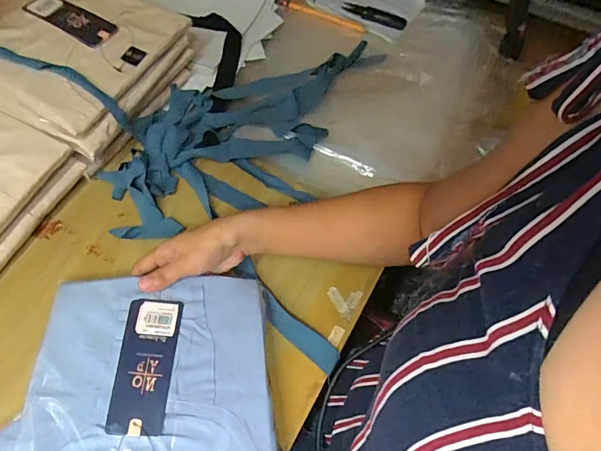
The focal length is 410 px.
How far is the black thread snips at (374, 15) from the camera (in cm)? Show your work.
Opposite edges: (342, 6), (406, 25)
Real size: about 10.2 cm
Size in the image = sqrt((406 - 342)^2 + (25 - 6)^2) = 67 px
Depth = focal length * real size / size in the image = 410 * 10.2 / 67 = 62.4 cm
